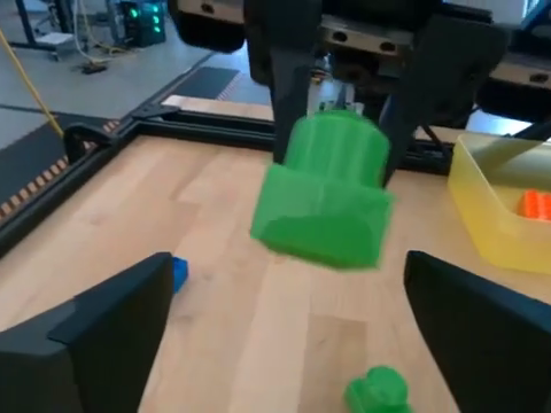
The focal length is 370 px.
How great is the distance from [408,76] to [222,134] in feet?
1.440

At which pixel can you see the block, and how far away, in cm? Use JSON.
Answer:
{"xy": [325, 204], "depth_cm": 9.1}

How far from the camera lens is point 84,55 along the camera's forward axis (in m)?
3.623

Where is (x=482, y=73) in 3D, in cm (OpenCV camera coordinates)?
(7.6, -4.9, 14.0)

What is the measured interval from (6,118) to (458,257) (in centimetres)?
302.3

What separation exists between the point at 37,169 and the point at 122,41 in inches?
99.93

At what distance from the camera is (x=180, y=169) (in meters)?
0.497

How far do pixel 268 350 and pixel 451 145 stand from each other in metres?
0.439

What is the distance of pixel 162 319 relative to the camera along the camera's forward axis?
9.6 centimetres

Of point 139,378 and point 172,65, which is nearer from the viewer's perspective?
point 139,378

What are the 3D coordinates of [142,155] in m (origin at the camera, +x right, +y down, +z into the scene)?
(-0.189, -0.073, 0.519)

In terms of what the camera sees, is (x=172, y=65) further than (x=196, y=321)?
Yes

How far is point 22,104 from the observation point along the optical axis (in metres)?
2.700

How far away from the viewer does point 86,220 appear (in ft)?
1.296

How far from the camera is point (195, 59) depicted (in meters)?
3.839

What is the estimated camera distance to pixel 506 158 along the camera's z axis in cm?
49.5

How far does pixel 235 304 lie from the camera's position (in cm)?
32.1
